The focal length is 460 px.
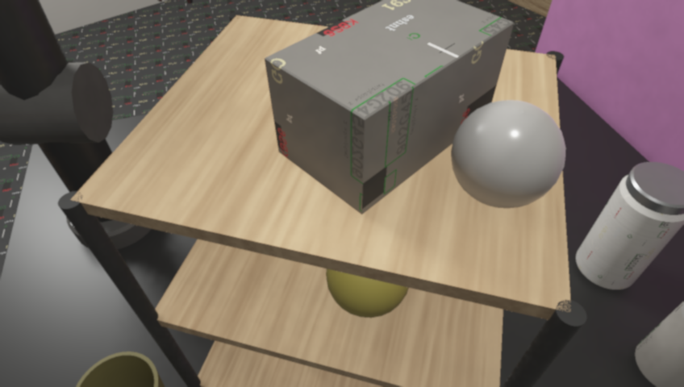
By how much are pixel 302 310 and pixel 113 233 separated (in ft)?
1.090

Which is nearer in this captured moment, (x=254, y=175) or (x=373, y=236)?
(x=373, y=236)

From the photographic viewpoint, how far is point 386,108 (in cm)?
21.2

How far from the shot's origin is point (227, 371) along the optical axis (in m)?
0.482

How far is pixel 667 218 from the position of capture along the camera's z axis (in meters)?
0.452

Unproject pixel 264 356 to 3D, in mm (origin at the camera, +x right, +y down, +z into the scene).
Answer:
(-83, 175, 492)

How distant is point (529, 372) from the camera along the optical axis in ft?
0.826

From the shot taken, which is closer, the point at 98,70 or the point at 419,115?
the point at 419,115

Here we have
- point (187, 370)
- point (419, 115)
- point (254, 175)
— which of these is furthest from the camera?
point (187, 370)

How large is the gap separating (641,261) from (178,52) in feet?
8.685

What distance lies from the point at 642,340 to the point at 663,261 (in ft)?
0.457

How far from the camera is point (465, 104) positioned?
0.274 m

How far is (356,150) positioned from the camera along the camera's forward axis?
0.728ft

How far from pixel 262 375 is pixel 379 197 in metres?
0.308

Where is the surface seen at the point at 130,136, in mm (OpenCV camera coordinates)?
(-139, -37, 301)

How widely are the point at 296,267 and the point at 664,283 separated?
460 mm

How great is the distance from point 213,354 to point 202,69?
0.304m

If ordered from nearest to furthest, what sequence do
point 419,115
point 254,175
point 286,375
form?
point 419,115
point 254,175
point 286,375

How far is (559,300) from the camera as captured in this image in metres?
0.217

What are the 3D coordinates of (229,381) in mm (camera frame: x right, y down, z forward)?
(-116, 194, 475)

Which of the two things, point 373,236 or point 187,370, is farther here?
point 187,370

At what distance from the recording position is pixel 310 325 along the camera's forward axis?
36.3 cm

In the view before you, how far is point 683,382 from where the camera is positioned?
1.462 ft
